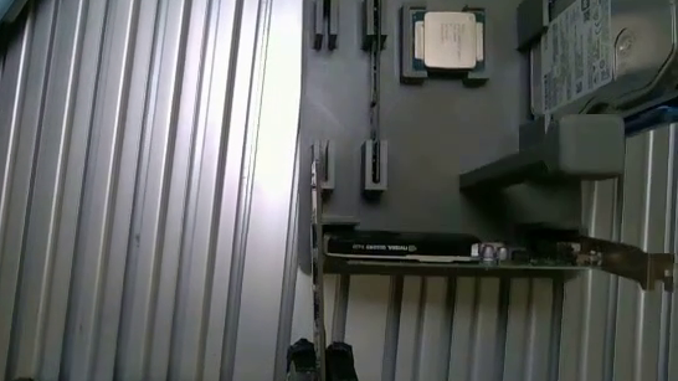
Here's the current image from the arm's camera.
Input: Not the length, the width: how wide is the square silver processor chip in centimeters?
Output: 4.8 cm
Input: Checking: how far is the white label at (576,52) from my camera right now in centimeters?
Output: 29.5 cm
